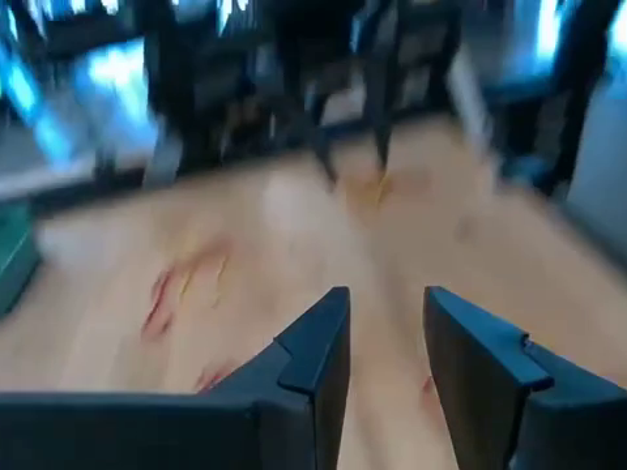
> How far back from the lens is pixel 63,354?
390 mm
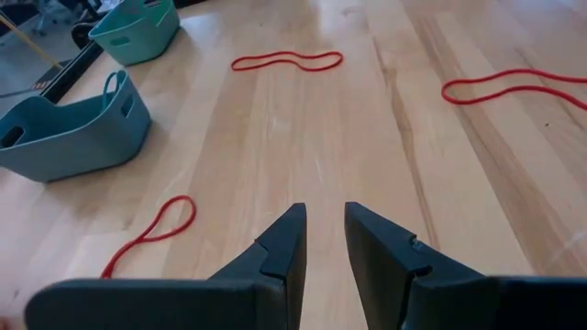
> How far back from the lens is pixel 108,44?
451 mm
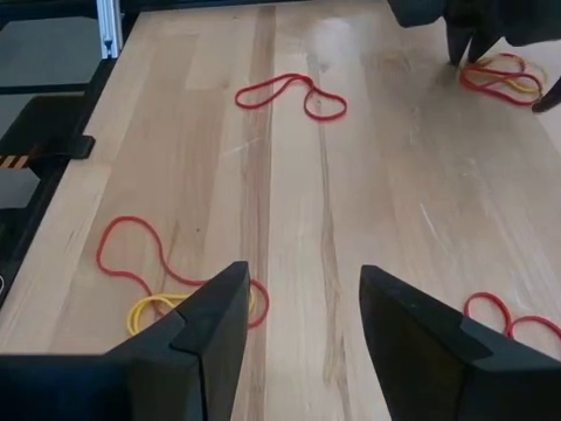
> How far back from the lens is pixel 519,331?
226 mm
